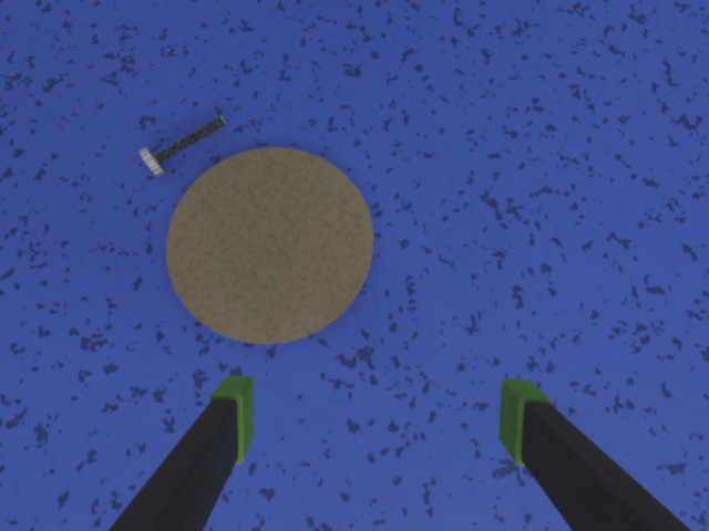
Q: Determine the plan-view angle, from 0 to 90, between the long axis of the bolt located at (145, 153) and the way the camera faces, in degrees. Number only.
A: 53
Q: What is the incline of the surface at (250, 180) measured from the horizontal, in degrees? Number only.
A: 0
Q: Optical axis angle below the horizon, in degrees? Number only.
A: 75
